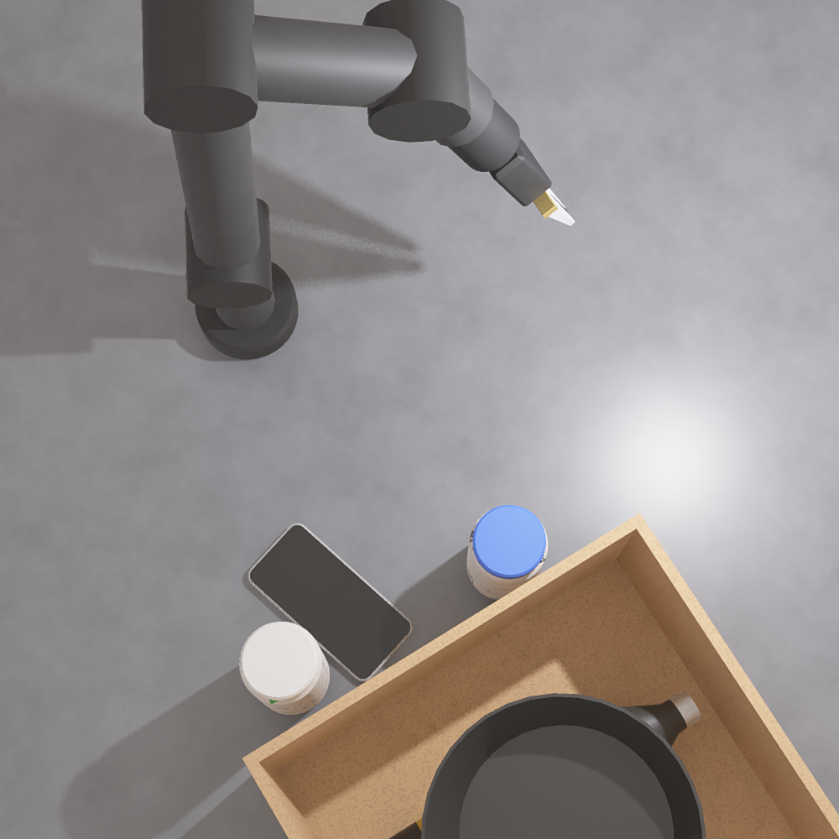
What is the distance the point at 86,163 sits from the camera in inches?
68.54

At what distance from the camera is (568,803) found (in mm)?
1474

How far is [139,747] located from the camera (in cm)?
159.9

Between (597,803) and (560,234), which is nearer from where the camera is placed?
(597,803)

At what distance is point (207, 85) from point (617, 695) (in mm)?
766

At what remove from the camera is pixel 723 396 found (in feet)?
5.504

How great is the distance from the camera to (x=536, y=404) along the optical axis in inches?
66.01

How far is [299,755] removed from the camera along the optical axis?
1593 mm

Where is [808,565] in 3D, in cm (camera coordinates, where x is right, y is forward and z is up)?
(37.5, 163.7, -14.0)

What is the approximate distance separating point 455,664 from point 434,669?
3.1cm

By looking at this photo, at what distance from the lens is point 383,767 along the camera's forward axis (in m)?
1.590

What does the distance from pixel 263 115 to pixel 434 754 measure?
671 millimetres

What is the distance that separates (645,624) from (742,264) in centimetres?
37.9

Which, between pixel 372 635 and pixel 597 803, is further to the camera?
pixel 372 635

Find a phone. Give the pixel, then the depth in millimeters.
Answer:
[330,601], 1622 millimeters

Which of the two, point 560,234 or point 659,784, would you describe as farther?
point 560,234

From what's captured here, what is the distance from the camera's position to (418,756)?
1.592m

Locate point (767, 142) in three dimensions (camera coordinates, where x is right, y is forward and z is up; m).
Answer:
(0.357, 1.742, 0.284)
